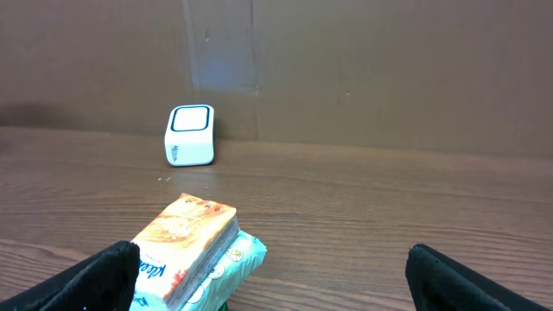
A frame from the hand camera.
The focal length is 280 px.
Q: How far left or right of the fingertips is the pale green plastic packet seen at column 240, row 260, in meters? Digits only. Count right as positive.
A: -0.024
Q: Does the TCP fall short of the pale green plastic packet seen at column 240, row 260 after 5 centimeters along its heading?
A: yes
